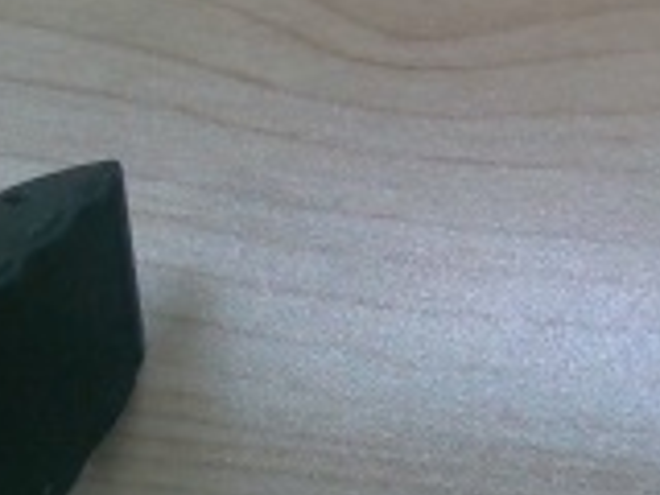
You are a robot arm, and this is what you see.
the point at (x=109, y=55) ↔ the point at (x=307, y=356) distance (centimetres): 4.8
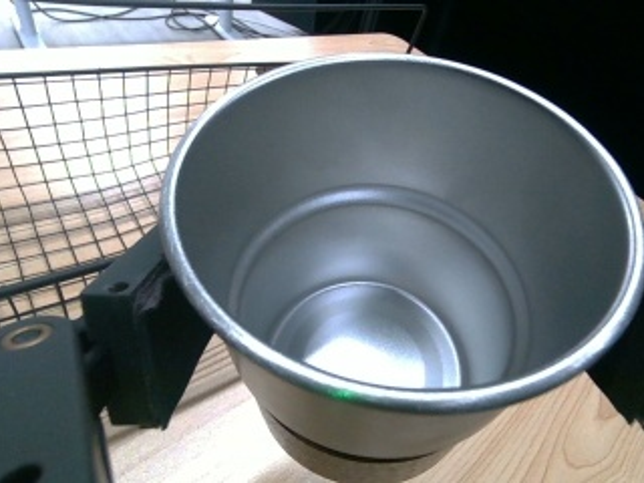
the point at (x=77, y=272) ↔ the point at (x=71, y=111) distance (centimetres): 25.4
